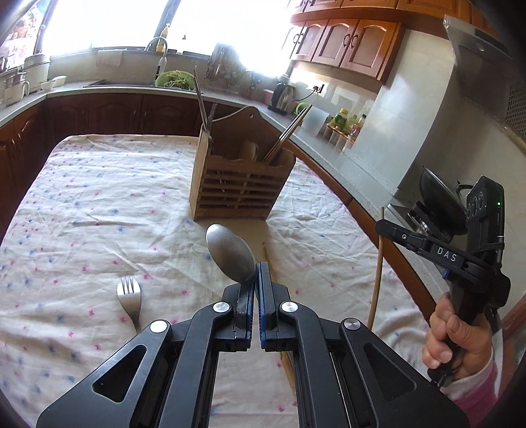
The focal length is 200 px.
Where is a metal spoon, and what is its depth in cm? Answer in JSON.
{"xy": [230, 253], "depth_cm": 10.0}
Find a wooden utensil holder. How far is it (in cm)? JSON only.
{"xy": [227, 188], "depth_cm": 30.2}
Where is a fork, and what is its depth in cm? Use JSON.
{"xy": [128, 288], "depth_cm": 18.6}
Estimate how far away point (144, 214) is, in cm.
28.8
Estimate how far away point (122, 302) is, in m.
0.169
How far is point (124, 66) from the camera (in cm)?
100.7
